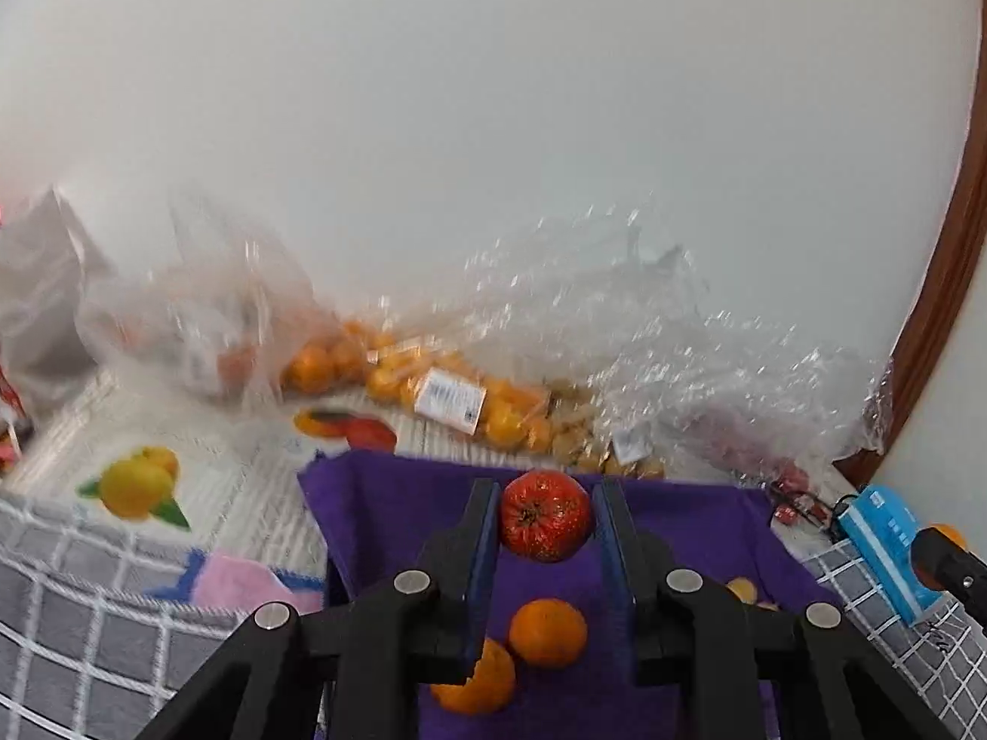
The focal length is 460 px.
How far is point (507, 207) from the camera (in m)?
0.410
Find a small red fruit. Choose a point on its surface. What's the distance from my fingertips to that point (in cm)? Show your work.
Where the fingertips would meet: at (546, 497), depth ~ 13.1 cm
Small red fruit: at (546, 520), depth ~ 10.6 cm
Forward = object depth - fingertip depth = 10.6 - 13.1 = -2.5 cm
Right of the fingertips ~ 0.0 cm
Down from the fingertips ~ -0.1 cm
Straight-line distance = sqrt(forward**2 + right**2 + down**2) = sqrt((-2.5)**2 + 0.0**2 + (-0.1)**2) = 2.5 cm
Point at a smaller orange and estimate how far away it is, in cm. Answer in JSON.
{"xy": [312, 370], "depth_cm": 34.7}
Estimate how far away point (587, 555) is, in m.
0.302
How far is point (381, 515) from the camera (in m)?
0.257
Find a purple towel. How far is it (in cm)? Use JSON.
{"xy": [576, 728], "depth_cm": 18.3}
